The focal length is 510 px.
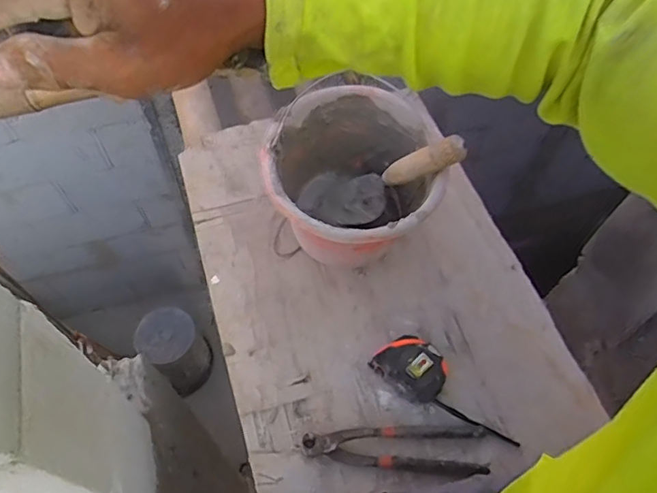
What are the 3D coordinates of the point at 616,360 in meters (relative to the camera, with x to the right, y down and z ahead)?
(0.519, 0.206, 0.947)

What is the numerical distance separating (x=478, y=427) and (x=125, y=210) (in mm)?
1777

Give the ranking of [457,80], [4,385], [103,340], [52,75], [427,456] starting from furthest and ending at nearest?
[103,340] > [427,456] > [4,385] > [457,80] > [52,75]

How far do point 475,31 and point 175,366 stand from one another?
2150 mm

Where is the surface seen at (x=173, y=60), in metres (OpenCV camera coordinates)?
(-0.068, -0.081, 0.219)

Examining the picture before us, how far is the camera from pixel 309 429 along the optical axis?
62.5cm

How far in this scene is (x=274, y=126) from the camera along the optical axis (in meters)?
0.66

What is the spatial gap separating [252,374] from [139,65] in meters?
0.50

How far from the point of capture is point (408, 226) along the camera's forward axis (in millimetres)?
596

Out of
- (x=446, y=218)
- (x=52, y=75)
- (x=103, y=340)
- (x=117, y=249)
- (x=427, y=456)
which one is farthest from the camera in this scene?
(x=103, y=340)

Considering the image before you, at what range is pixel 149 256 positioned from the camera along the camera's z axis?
2238 mm

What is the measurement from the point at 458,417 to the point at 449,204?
0.32 metres

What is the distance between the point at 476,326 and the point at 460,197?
211 mm

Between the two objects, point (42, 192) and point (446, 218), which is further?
point (42, 192)

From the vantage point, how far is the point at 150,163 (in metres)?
1.85

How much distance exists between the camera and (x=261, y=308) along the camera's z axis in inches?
27.49

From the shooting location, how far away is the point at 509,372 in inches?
26.83

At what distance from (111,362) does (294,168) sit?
16.11 inches

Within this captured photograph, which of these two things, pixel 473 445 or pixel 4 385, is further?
pixel 473 445

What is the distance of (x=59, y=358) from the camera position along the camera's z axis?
469 millimetres

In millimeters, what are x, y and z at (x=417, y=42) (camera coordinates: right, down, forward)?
(46, -107, 269)

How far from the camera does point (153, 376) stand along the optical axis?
33.13 inches
